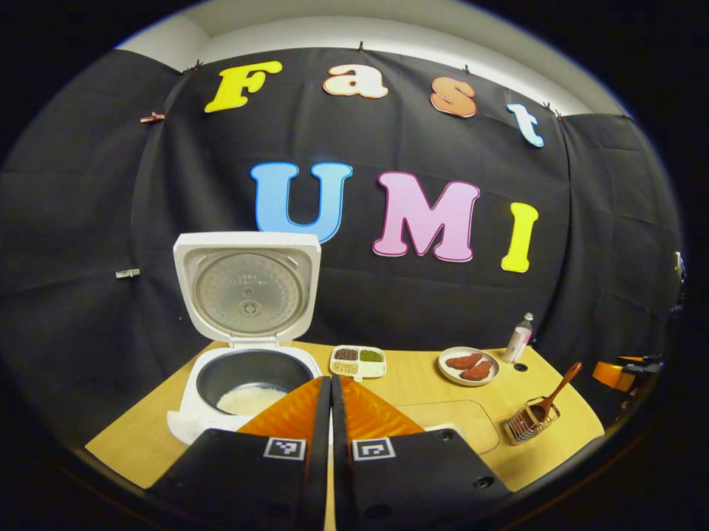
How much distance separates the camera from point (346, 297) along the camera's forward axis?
766 mm

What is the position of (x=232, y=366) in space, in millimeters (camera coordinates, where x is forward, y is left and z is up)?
(376, 233, -226)

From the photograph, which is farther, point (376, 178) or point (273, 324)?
point (376, 178)

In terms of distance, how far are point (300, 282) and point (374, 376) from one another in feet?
1.20

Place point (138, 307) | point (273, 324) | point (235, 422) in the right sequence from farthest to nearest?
point (138, 307), point (273, 324), point (235, 422)

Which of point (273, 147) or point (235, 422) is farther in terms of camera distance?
point (273, 147)

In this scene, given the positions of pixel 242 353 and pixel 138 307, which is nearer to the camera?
pixel 242 353

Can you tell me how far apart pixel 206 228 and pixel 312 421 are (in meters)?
0.80

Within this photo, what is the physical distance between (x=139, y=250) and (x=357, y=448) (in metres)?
0.98

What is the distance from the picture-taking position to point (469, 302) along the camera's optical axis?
30.79 inches

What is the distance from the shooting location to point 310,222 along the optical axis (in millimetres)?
727

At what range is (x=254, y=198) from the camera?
699 millimetres

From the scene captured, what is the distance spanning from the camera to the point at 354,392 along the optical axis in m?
0.12

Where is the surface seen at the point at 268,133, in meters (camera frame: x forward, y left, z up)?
(0.651, 0.276, 0.520)

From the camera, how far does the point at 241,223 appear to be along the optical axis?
0.71 meters

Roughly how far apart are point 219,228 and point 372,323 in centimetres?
64.1

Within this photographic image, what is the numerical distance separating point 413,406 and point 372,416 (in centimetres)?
46.1

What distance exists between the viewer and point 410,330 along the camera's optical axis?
0.79 meters

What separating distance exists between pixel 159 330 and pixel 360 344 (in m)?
0.80

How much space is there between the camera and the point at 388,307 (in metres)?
0.78

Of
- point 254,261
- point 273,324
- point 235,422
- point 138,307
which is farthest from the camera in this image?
point 138,307

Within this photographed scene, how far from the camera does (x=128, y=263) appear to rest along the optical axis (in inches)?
22.55

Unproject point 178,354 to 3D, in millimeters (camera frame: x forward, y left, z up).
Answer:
(715, 720, -422)
